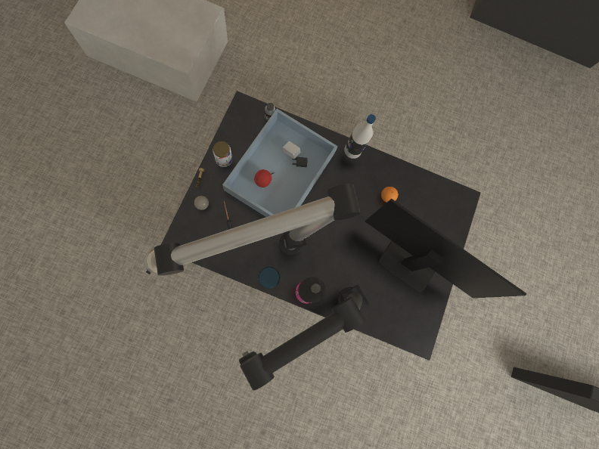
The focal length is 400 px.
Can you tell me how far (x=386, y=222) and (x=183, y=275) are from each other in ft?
4.04

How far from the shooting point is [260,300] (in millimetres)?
2180

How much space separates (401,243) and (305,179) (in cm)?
47.8

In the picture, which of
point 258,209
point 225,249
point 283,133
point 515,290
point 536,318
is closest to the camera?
point 225,249

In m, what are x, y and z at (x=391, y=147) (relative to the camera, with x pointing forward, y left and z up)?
(2.444, -0.565, 0.472)

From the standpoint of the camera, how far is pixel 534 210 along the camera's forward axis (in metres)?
2.45

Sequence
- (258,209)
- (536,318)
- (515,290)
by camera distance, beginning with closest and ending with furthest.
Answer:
(515,290) < (258,209) < (536,318)

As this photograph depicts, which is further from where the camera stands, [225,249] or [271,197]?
[271,197]

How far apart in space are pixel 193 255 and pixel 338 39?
6.634ft

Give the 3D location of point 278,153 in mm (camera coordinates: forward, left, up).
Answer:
(1694, 89, 301)

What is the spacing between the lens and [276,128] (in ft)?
5.63

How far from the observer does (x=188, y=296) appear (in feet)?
7.05

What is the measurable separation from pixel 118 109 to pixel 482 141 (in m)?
2.23

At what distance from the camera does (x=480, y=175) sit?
8.079 ft

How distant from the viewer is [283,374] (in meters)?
2.11

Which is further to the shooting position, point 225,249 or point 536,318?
point 536,318

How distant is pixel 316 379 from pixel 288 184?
110.1cm

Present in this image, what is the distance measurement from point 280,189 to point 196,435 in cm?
134.0

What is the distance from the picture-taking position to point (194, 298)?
7.051 feet

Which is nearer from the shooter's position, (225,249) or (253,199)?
(225,249)

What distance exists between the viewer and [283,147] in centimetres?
166.5

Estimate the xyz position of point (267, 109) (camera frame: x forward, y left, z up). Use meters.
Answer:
(1.645, 0.133, 0.477)

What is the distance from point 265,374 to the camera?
3.703ft
